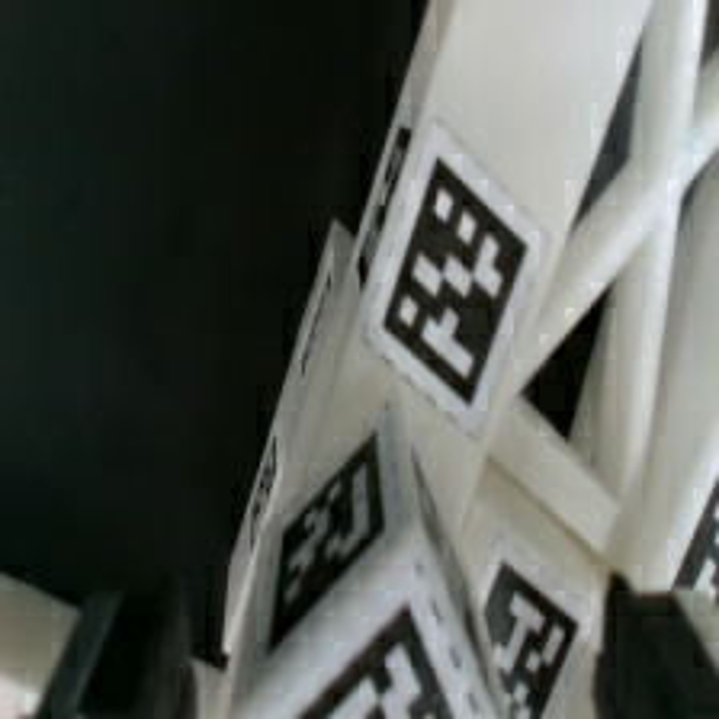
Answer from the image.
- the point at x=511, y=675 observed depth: 11.8 cm
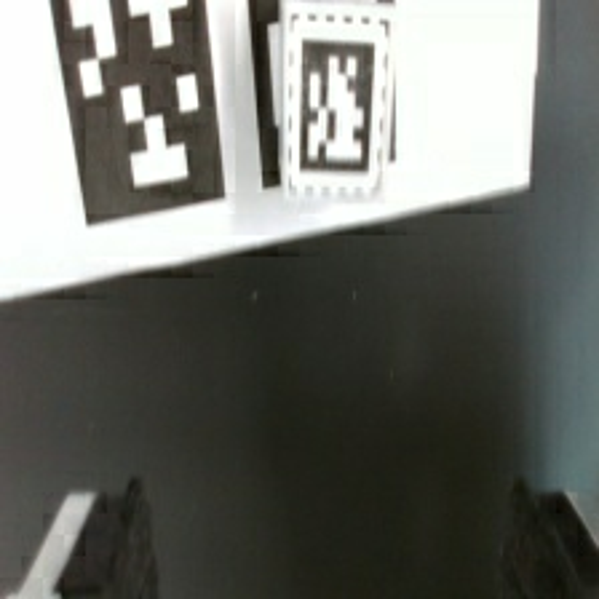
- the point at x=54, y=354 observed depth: 15.6 cm
